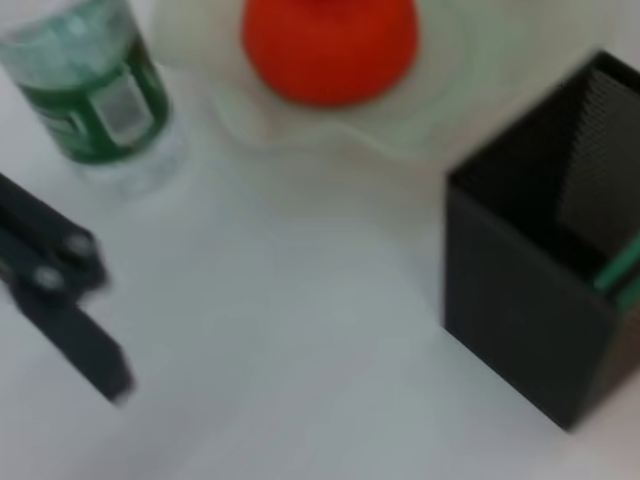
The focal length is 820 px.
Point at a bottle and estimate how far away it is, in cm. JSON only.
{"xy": [76, 57], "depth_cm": 33.4}
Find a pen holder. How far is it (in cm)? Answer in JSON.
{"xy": [544, 204], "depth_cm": 33.4}
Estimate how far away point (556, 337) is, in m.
0.277
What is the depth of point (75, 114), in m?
0.357
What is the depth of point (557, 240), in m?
0.356
